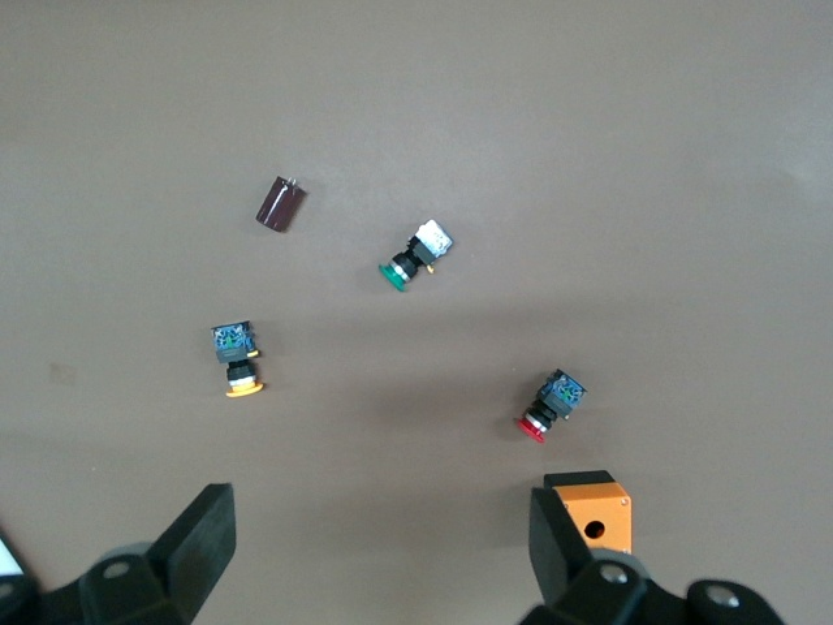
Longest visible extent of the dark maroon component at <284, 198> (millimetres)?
56
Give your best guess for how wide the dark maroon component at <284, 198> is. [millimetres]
34
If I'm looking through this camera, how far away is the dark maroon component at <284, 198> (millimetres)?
515
